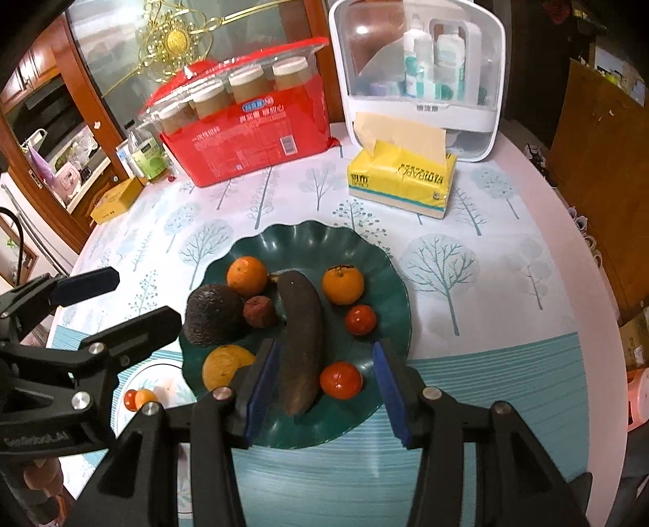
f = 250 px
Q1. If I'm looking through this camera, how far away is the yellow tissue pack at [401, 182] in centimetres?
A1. Roughly 28.3 centimetres from the viewpoint.

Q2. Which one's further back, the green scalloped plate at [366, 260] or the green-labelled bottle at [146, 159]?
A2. The green-labelled bottle is further.

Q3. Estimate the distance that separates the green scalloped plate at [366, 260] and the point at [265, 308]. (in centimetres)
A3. Around 11.2 centimetres.

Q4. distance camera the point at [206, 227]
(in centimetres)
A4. Estimated at 37.1 centimetres.

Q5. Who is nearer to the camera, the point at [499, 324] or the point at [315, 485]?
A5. The point at [315, 485] is the nearer one.

